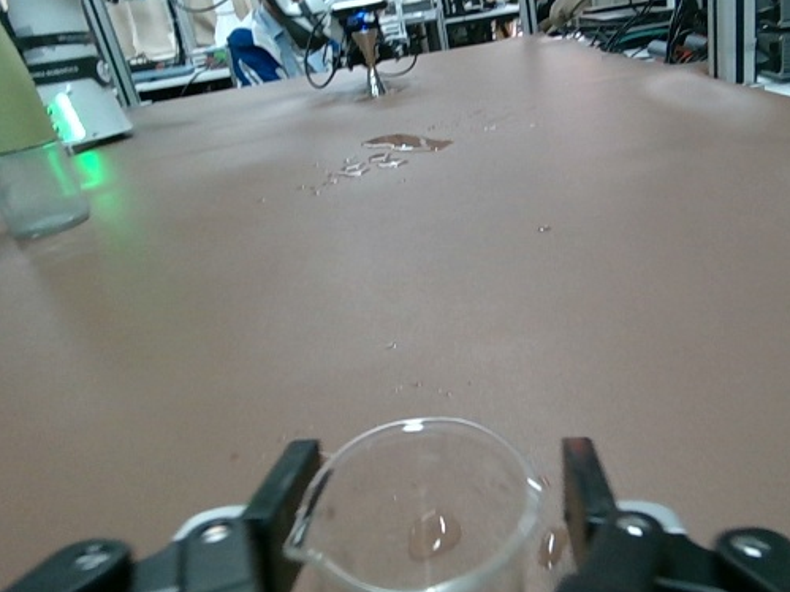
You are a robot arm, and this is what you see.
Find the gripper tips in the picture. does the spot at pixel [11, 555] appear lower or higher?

lower

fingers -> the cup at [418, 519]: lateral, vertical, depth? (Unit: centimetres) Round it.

1 to the left, 4 down, 3 forward

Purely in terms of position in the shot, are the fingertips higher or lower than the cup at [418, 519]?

higher

